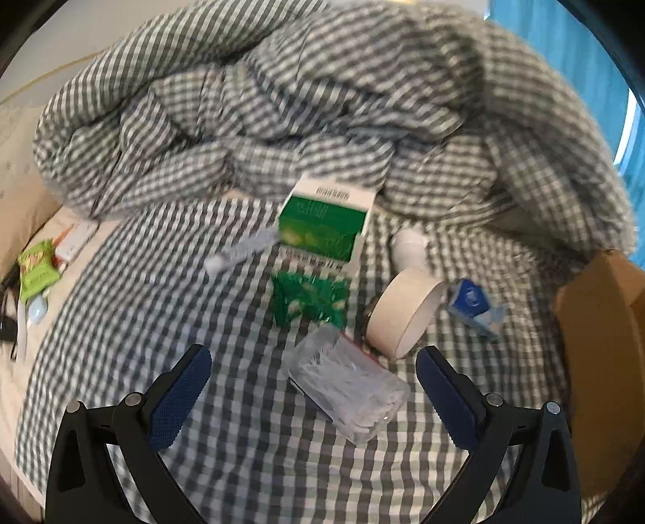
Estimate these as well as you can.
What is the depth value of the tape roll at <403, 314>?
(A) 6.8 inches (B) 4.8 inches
A
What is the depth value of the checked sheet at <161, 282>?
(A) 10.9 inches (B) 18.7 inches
A
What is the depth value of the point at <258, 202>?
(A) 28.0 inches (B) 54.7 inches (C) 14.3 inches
C
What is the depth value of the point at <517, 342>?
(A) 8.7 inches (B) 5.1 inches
A
